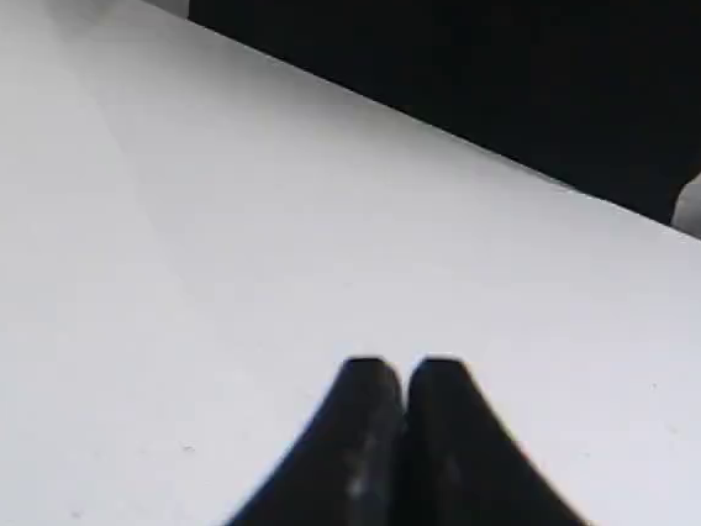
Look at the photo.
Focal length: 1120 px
Q: Estimate the distance from the camera to the point at [375, 324]. In cm, please. Just the number.
A: 49.4
Q: Estimate the distance from the camera to the point at [483, 371]. In cm, please. Just the number.
A: 49.6
Q: Estimate the distance from the camera to the point at [585, 490]. In cm, please. Just the number.
A: 45.2
